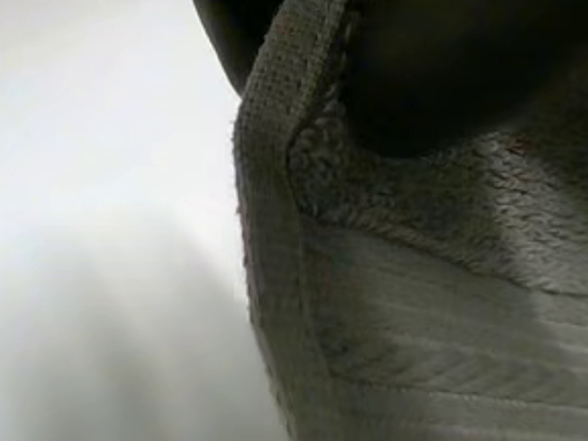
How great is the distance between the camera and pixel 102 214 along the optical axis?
1.131ft

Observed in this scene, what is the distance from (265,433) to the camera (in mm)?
244

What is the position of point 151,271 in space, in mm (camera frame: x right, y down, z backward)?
(-55, 19, -309)

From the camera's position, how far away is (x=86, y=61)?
479 mm

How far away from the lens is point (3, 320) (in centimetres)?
30.4

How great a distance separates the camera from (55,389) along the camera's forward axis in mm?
272

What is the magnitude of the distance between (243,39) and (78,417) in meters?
0.17

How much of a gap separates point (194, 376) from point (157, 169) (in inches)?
4.97

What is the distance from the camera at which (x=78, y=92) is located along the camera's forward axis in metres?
0.45

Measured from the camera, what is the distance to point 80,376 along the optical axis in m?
0.28

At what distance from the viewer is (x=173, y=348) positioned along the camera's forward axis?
0.908ft

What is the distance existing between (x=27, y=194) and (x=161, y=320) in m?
0.12

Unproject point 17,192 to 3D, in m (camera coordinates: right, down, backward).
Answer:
(-0.129, -0.014, -0.373)

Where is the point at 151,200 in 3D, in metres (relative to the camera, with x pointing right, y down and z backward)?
(-0.061, -0.009, -0.346)

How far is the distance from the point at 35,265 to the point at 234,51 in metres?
0.21

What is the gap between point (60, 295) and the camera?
0.31 m
